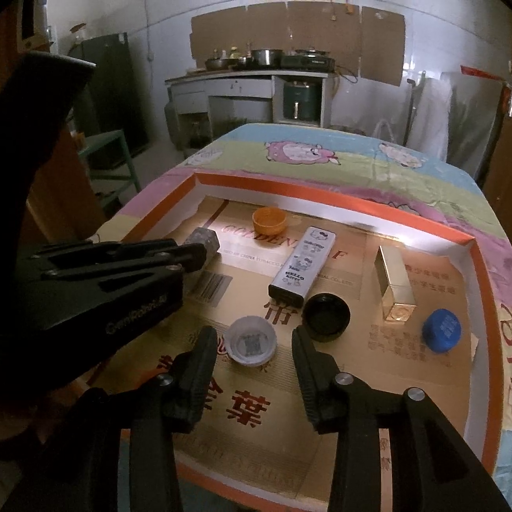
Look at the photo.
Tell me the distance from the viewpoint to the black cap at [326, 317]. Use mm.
144
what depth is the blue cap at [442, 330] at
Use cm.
12.3
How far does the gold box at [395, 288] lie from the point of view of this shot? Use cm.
14.4
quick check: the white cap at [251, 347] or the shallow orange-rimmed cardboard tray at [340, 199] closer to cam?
white cap
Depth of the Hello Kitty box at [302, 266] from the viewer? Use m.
0.168
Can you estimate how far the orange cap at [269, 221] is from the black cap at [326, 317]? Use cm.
10.7
